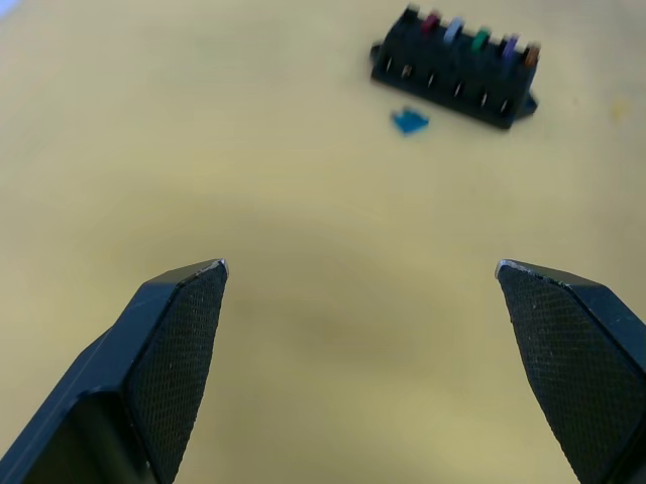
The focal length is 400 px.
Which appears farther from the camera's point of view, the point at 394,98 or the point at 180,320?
the point at 394,98

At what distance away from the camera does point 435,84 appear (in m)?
0.24

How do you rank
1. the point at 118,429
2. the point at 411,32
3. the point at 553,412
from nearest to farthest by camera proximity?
the point at 118,429 < the point at 553,412 < the point at 411,32

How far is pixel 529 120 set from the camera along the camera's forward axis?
0.25 meters

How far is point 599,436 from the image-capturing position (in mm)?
64

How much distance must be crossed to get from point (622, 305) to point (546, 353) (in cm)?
1.8

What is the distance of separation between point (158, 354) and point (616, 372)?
7.3 cm

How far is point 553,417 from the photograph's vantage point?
0.08 m

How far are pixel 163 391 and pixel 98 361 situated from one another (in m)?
0.01

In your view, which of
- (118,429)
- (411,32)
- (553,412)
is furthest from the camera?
(411,32)

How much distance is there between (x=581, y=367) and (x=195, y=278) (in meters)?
0.07

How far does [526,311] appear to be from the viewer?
8.9 cm

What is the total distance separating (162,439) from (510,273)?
0.273 feet

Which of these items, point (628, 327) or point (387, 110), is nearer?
point (628, 327)

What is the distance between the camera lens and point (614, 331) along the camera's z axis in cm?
6.4

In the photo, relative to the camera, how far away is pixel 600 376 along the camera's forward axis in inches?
2.53

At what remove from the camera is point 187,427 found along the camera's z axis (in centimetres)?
7.4

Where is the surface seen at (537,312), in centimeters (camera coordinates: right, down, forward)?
(4.7, 1.6, 8.5)

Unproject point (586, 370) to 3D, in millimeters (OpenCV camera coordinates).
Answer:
(46, 23, 67)

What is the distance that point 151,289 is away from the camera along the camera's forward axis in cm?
7.1

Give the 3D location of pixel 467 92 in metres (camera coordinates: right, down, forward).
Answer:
(0.089, -0.087, 0.237)
